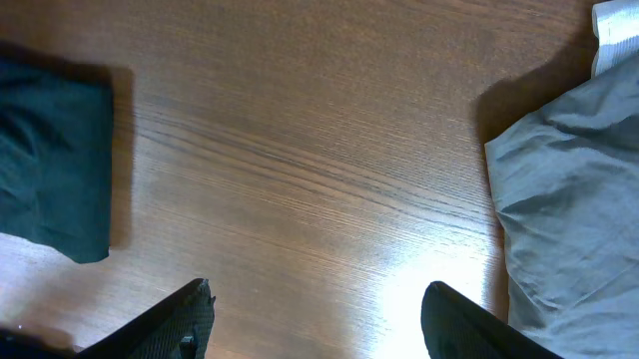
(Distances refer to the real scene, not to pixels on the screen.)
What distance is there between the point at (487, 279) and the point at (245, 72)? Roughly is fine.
305 mm
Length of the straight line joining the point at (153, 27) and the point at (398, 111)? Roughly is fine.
232 mm
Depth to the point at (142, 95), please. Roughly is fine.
308 mm
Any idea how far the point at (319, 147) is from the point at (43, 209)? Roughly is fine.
284 mm
